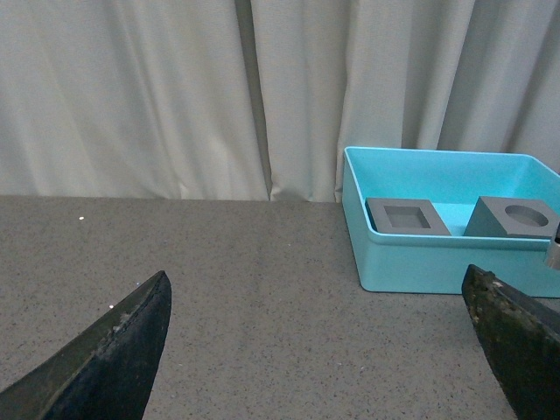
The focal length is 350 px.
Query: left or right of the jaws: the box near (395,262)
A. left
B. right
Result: B
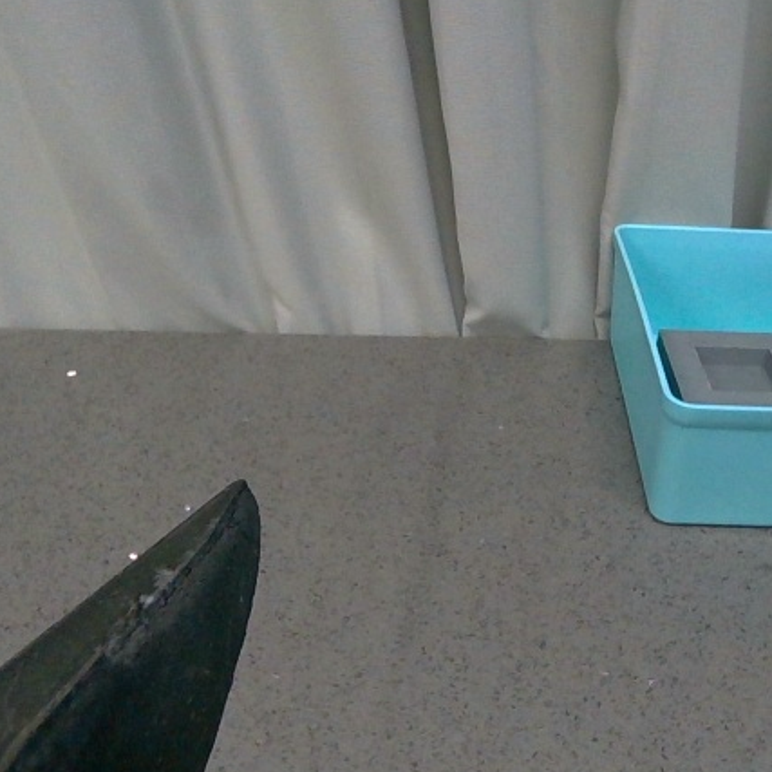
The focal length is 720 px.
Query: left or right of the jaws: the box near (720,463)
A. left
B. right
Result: B
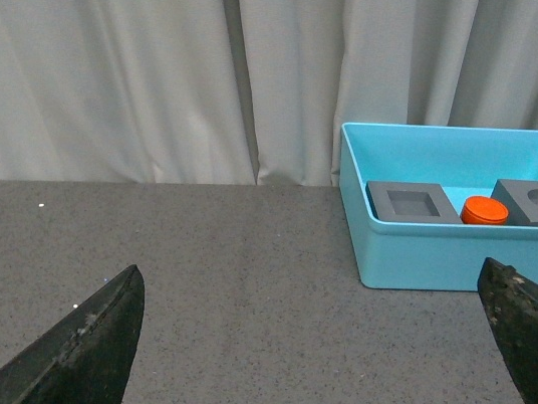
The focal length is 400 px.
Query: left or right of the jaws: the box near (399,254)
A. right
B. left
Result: A
